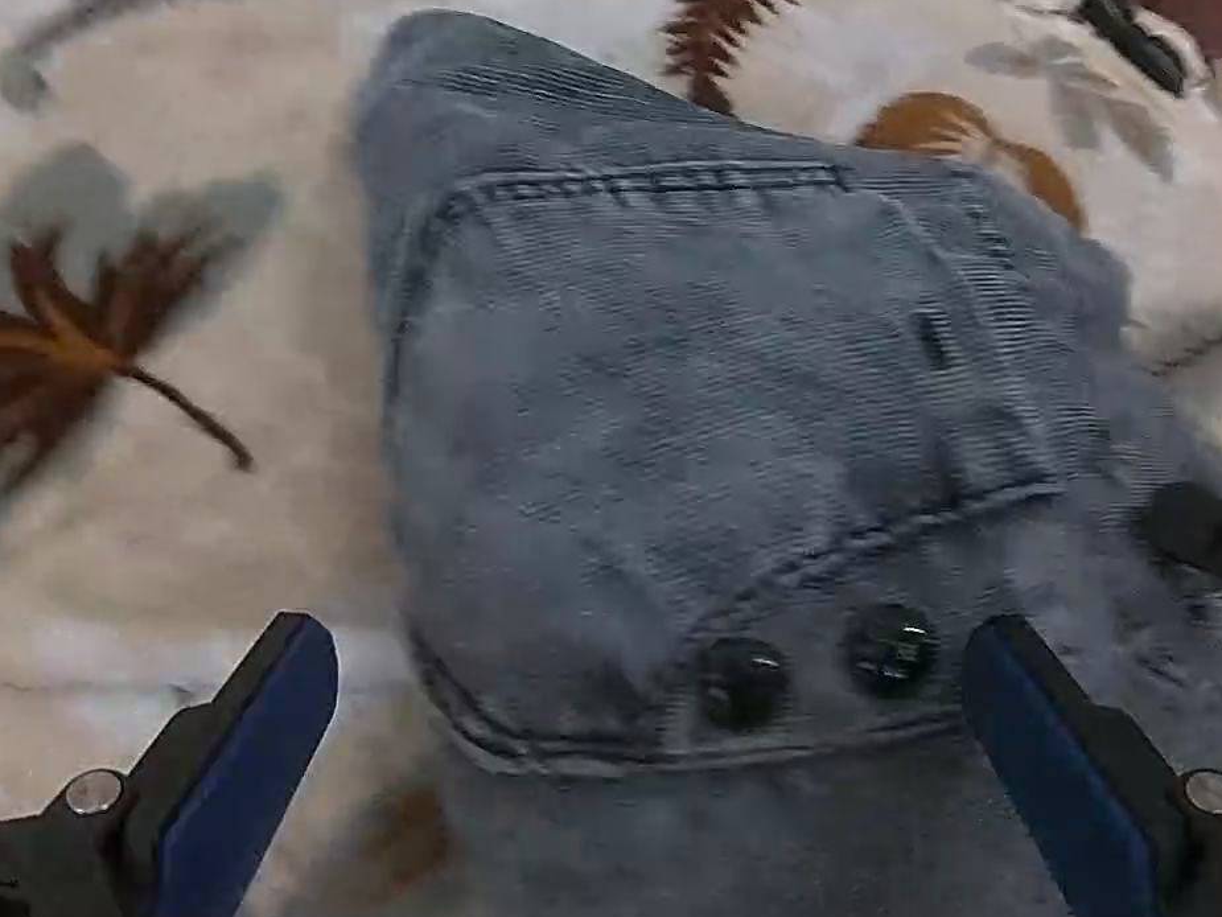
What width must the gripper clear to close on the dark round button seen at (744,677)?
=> Approximately 1.3 centimetres
